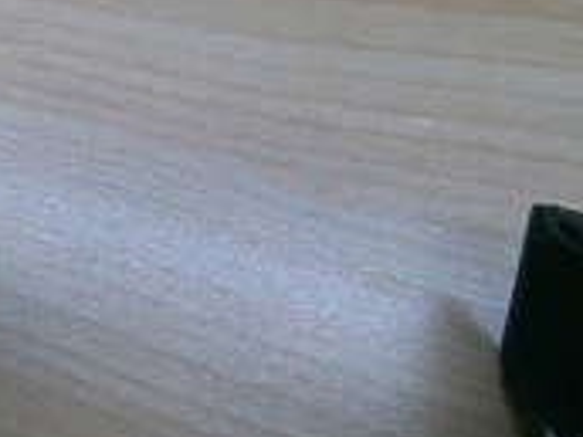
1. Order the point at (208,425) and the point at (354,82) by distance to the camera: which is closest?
Checking the point at (208,425) against the point at (354,82), the one with less depth is the point at (208,425).
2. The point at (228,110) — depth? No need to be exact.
Relative to the camera, the point at (228,110) sits at a depth of 12 cm.
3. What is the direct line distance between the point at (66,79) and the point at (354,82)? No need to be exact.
A straight line from the point at (66,79) to the point at (354,82) would be 5 cm long.
